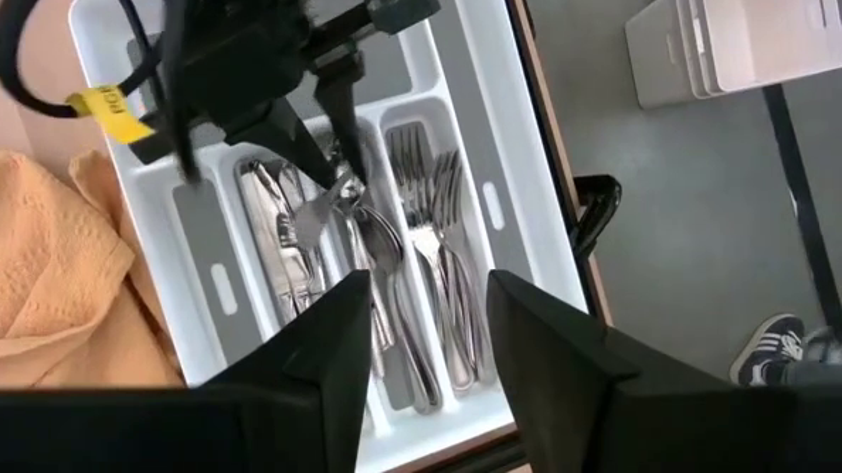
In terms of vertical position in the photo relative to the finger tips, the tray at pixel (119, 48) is further up.
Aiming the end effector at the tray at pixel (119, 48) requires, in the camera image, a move up.
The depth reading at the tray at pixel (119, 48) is 0.347 m.
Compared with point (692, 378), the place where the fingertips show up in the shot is higher.
